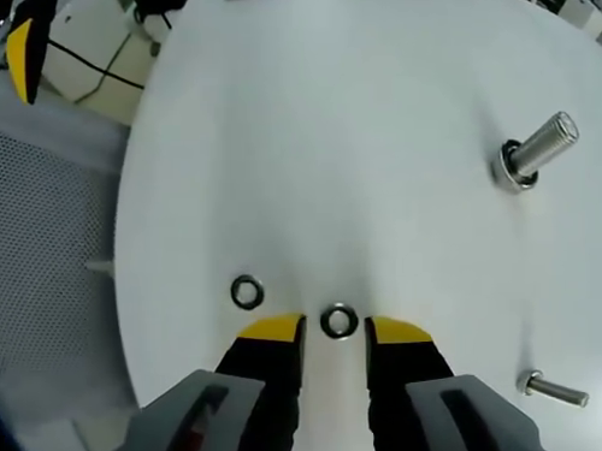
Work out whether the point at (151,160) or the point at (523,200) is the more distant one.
point at (151,160)
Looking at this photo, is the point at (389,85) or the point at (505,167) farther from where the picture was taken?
point at (389,85)
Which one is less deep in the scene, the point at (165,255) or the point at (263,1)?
point at (165,255)
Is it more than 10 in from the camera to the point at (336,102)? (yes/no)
no
